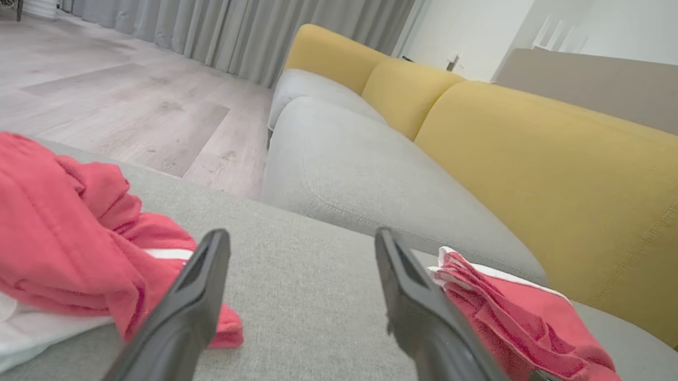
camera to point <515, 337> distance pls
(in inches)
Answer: 10.2 inches.
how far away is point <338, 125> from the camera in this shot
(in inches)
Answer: 43.3 inches.
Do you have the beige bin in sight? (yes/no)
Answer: No.
